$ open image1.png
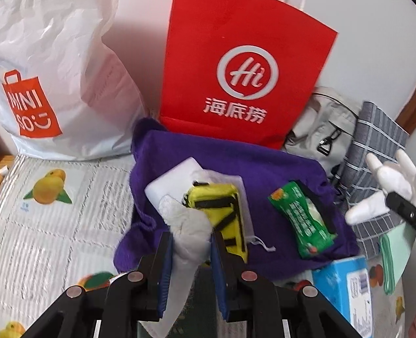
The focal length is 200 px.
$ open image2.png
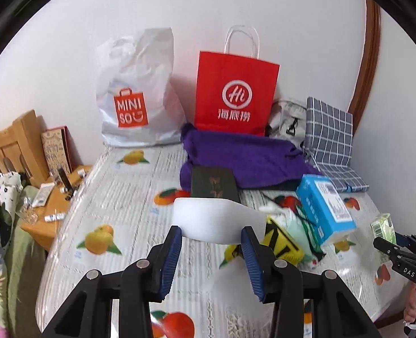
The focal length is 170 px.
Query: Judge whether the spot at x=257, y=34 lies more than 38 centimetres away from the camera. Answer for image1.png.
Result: no
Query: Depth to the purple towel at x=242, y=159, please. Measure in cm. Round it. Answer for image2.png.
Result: Estimated at 47 centimetres.
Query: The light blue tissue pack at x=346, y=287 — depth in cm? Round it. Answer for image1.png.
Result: It's about 19 centimetres away.
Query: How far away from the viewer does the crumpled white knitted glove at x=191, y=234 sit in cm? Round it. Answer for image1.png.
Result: Close to 11 centimetres.
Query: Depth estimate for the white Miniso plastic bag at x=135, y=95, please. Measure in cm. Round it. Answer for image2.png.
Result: It's roughly 35 centimetres from the lens.
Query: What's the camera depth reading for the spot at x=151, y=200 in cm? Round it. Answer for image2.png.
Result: 33 centimetres, roughly.
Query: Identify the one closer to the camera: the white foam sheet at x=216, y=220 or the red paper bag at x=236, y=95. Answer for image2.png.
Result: That's the white foam sheet.
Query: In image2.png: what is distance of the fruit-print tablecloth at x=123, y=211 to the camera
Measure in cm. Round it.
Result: About 30 centimetres.
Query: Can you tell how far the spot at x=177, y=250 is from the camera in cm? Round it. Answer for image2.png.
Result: The spot at x=177, y=250 sits about 9 centimetres away.
